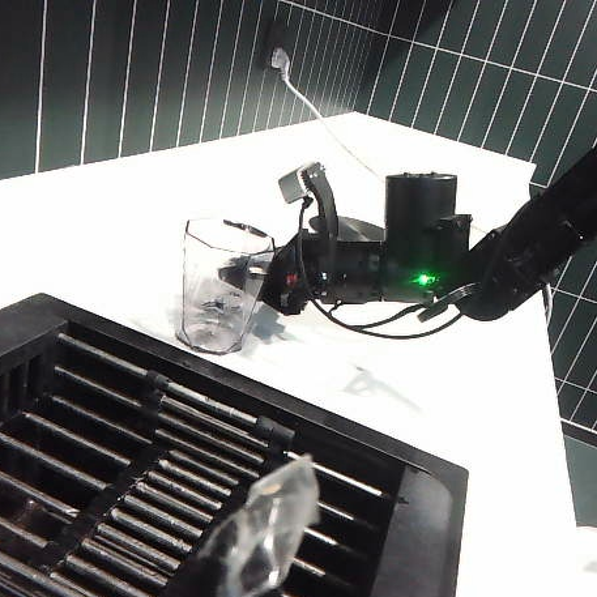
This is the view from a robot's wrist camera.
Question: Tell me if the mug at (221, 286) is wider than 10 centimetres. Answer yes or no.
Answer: no

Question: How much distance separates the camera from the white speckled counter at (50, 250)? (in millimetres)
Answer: 630 millimetres

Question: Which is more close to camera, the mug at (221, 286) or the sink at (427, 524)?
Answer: the sink

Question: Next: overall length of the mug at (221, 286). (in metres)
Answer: 0.116 metres

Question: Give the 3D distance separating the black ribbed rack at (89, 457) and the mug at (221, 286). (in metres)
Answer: 0.172 metres

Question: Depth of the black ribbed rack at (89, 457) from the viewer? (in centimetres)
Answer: 47.3 centimetres

